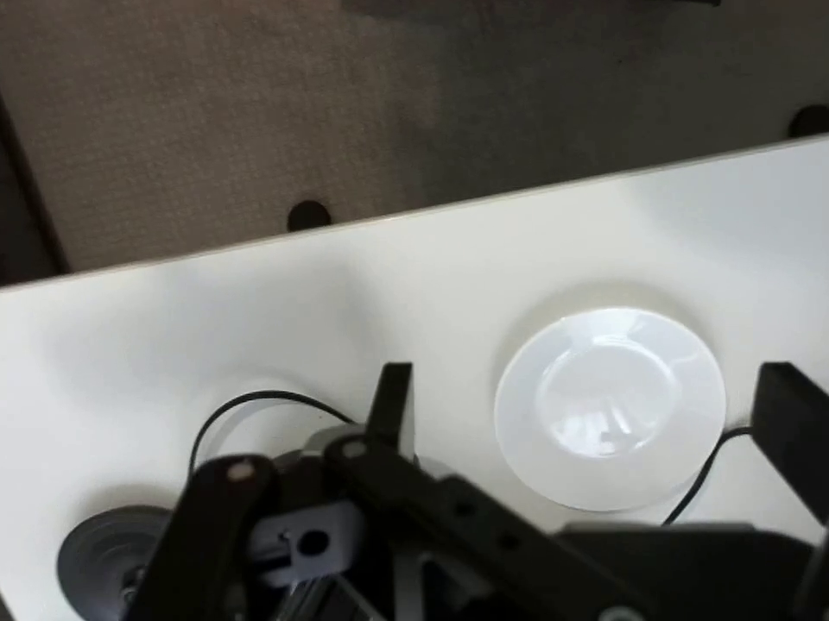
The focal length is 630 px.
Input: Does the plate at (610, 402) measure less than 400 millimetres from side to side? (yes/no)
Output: yes
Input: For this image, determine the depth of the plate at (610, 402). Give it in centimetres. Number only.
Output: 47.2
